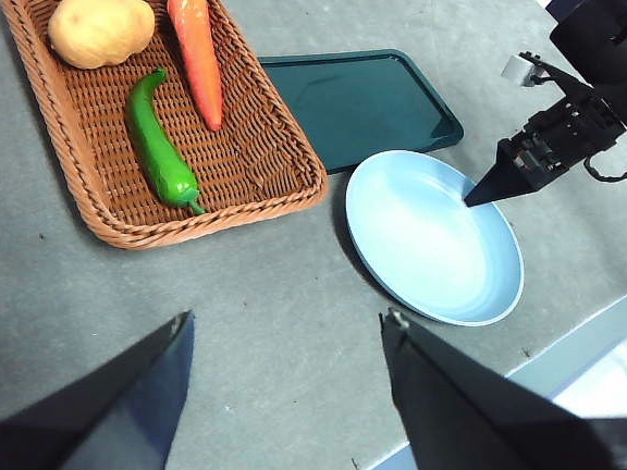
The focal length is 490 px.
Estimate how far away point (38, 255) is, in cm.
34.9
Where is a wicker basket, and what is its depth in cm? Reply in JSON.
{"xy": [217, 218], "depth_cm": 34.7}
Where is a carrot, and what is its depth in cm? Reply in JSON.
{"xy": [199, 51], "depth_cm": 45.1}
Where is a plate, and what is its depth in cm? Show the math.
Position in the image: (423, 247)
Endpoints: (357, 167), (509, 313)
Span in pixels = √((509 − 357)² + (313 − 167)²) = 211 px
True span ≈ 19.8 cm
Distance from the camera = focal length × true span ÷ span in pixels = 490 × 19.8 ÷ 211 = 46.0 cm
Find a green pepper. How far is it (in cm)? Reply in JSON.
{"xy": [157, 143], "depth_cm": 39.0}
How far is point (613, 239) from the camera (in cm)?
63.4
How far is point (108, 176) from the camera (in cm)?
39.3
